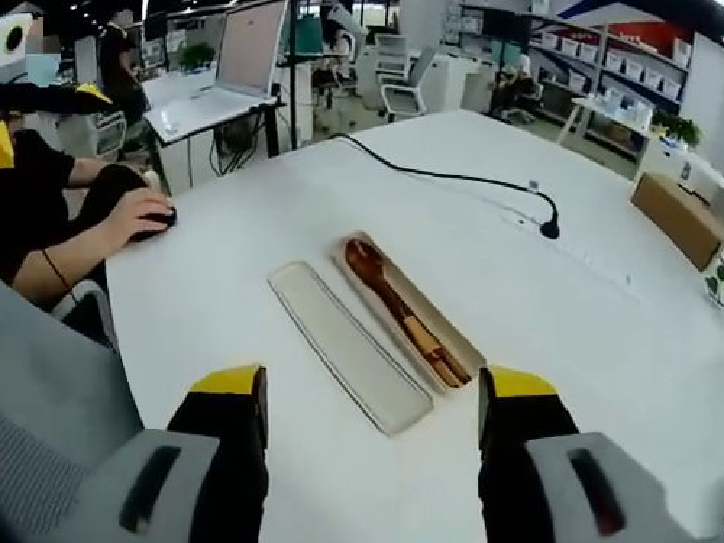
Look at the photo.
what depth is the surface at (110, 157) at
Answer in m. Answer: In this image, the depth of the surface at (110, 157) is roughly 1.94 m.
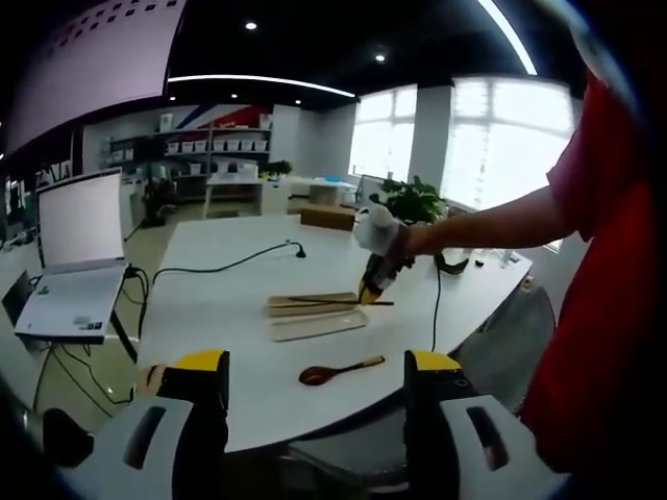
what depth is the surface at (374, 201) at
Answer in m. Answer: In this image, the depth of the surface at (374, 201) is roughly 1.20 m.
